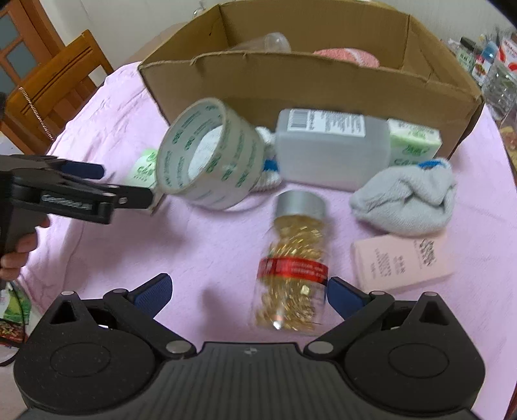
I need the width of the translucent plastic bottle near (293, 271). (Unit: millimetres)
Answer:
The span of the translucent plastic bottle near (293, 271) from edge to edge is 39 mm.
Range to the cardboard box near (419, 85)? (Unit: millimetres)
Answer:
The distance from the camera to the cardboard box near (419, 85) is 113 mm.
